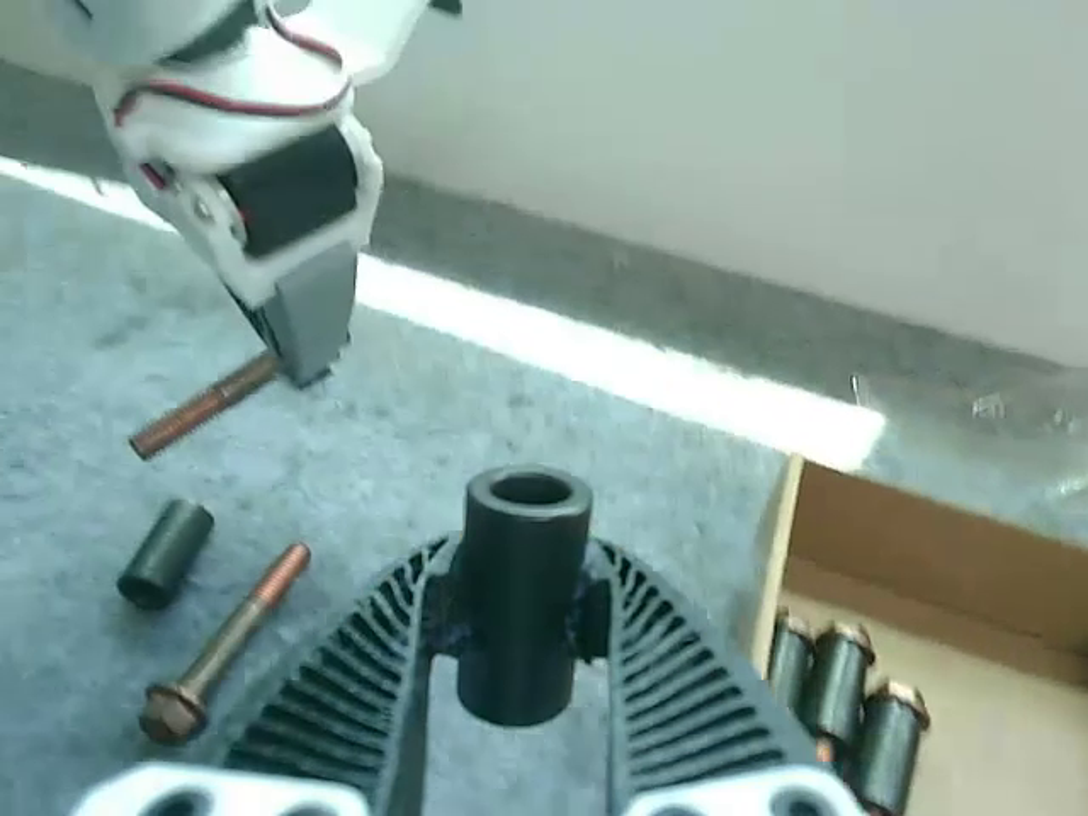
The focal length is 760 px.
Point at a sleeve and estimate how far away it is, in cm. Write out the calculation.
Location: (524, 629)
Endpoints: (500, 724), (528, 467)
Size in pixels = √((528 − 500)² + (724 − 467)²) = 259 px
Actual size ≈ 4.0 cm
Distance = focal length × actual size ÷ size in pixels = 760 × 4.0 ÷ 259 = 11.7 cm
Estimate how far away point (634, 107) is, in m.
0.443
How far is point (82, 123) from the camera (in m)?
0.516
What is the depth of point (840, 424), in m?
0.380
